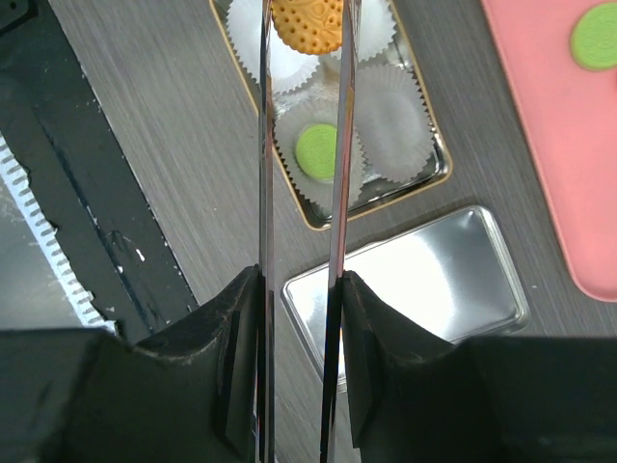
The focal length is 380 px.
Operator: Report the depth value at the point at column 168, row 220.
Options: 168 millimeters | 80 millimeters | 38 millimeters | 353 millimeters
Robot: 353 millimeters
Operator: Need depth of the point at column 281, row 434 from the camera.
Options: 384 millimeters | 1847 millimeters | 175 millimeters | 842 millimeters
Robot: 384 millimeters
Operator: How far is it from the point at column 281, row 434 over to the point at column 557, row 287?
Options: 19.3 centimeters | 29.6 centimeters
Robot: 29.6 centimeters
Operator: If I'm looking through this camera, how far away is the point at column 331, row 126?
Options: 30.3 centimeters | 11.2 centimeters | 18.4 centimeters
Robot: 30.3 centimeters
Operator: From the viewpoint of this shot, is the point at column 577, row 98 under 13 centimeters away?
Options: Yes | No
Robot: No
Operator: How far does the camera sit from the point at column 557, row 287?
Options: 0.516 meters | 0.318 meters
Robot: 0.318 meters
